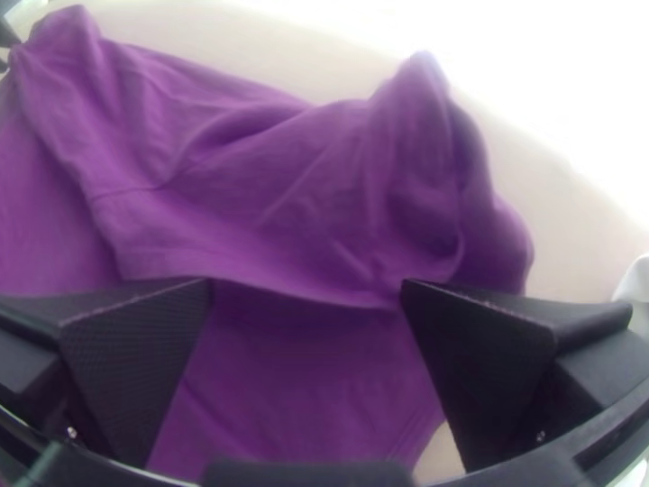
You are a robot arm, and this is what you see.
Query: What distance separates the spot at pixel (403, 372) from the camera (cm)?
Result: The spot at pixel (403, 372) has a depth from the camera of 13.4 centimeters.
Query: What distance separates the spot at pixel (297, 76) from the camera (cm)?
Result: The spot at pixel (297, 76) has a depth from the camera of 20.8 centimeters.
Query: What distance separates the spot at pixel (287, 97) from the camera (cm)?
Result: The spot at pixel (287, 97) has a depth from the camera of 17.7 centimeters.
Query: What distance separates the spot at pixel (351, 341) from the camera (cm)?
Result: The spot at pixel (351, 341) has a depth from the camera of 13.6 centimeters.
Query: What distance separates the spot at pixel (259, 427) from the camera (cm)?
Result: The spot at pixel (259, 427) has a depth from the camera of 12.0 centimeters.
